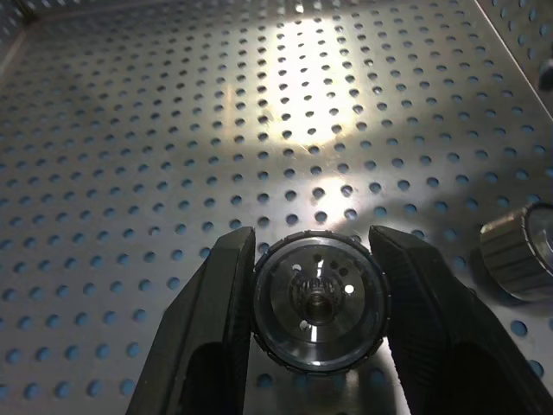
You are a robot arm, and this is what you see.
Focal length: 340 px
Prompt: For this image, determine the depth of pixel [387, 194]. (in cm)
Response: approx. 17.5 cm

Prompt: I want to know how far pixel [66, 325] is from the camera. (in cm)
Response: approx. 16.1 cm

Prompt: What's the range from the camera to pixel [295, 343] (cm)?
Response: approx. 8.5 cm

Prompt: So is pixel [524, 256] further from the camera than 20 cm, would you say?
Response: no

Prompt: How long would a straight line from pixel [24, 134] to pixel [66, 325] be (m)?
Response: approx. 0.159 m

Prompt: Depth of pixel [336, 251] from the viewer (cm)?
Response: approx. 9.1 cm

